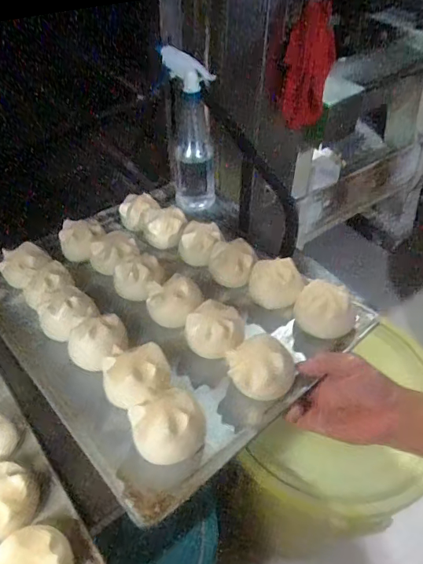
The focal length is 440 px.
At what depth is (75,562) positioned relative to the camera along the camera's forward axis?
1.319ft

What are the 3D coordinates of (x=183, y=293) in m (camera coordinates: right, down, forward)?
(-0.033, 0.013, 0.519)

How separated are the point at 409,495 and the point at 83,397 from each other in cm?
56.8

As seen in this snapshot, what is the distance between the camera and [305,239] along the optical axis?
142.5 cm

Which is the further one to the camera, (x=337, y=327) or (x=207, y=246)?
(x=207, y=246)

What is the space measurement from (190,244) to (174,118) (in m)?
0.23

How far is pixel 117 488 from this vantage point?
383 millimetres

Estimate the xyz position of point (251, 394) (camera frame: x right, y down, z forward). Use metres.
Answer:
(0.039, 0.110, 0.430)

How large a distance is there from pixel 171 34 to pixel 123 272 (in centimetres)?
39.9

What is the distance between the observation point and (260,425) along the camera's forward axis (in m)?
0.42

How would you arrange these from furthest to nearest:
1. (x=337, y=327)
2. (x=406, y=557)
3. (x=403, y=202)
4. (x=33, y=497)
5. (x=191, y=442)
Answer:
(x=403, y=202) → (x=406, y=557) → (x=337, y=327) → (x=33, y=497) → (x=191, y=442)

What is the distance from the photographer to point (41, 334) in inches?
21.20

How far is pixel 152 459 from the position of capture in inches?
15.32

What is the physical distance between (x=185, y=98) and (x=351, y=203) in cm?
89.9

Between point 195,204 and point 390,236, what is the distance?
1.20 meters

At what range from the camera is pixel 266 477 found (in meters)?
0.73

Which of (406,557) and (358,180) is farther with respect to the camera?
(358,180)

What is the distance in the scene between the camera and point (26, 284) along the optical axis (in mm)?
568

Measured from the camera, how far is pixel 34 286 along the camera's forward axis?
1.846 feet

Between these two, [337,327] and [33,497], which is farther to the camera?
[337,327]

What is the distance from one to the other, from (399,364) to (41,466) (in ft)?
2.84

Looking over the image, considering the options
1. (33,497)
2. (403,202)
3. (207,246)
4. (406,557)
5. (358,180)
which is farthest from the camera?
(403,202)

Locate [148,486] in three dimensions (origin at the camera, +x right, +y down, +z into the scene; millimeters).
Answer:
(-55, 177, 381)
